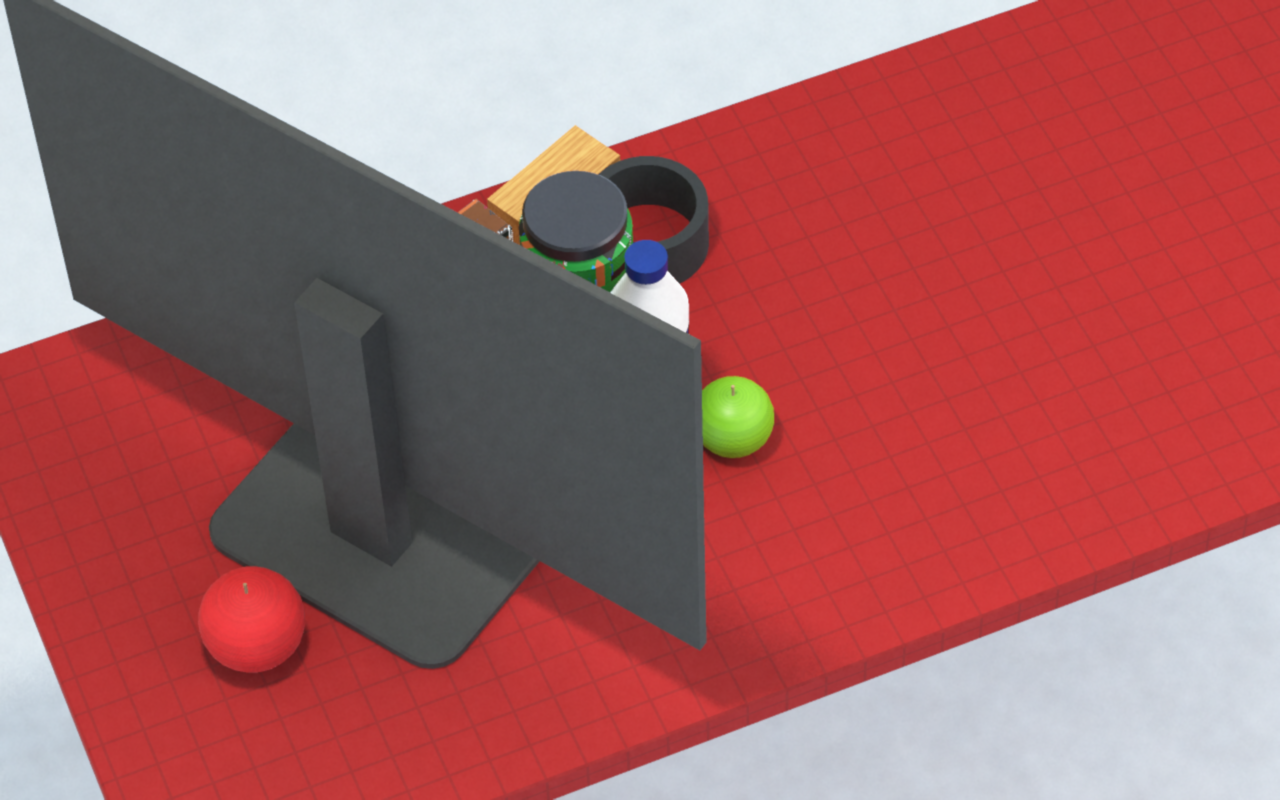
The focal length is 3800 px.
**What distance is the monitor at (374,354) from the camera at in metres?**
about 2.54 m

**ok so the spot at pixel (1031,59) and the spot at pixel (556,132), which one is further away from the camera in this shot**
the spot at pixel (556,132)

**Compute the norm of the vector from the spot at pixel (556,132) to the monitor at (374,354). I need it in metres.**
about 1.43 m

